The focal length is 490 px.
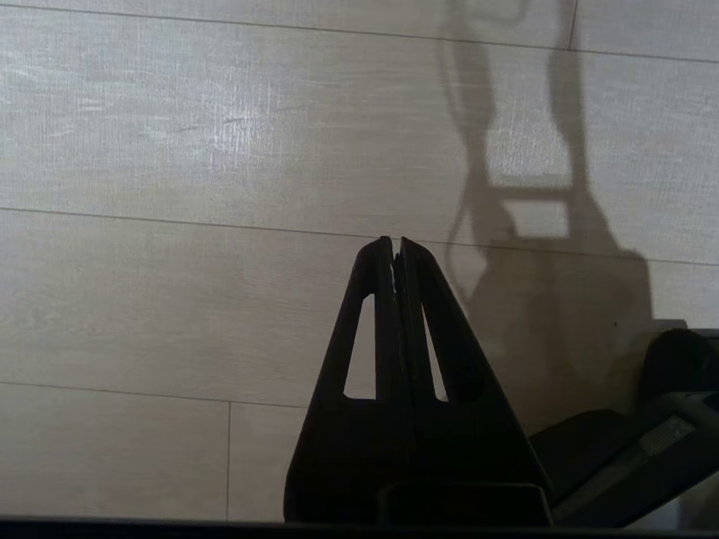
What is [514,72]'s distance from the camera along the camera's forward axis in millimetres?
477

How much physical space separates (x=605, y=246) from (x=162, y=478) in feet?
1.833

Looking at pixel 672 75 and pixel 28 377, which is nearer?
pixel 672 75

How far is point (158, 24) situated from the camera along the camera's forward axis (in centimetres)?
46.7

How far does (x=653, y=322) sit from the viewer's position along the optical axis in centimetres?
52.7

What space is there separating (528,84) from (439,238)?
17.3 cm

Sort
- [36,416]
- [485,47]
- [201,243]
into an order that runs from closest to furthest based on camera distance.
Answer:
[485,47]
[201,243]
[36,416]

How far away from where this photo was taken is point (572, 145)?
0.491 metres

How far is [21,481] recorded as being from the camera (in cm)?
56.6

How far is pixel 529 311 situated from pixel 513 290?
3.1 centimetres

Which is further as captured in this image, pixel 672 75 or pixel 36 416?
pixel 36 416

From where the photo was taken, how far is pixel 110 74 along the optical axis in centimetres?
47.6

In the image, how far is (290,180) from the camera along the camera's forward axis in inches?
19.56

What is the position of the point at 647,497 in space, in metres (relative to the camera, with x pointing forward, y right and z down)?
(0.303, 0.180, 0.142)

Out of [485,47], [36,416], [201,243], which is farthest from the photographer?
[36,416]

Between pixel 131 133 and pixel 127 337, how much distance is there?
0.217 meters

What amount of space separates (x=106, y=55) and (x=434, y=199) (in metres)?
0.354

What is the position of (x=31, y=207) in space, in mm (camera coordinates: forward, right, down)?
(503, -344, -65)

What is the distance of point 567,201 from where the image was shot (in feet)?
1.649

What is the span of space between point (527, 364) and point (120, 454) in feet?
1.561

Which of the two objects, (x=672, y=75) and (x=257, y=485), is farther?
(x=257, y=485)

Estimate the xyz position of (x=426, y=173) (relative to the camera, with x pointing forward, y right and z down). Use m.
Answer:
(0.496, 0.068, -0.098)

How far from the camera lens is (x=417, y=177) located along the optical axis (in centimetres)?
49.7
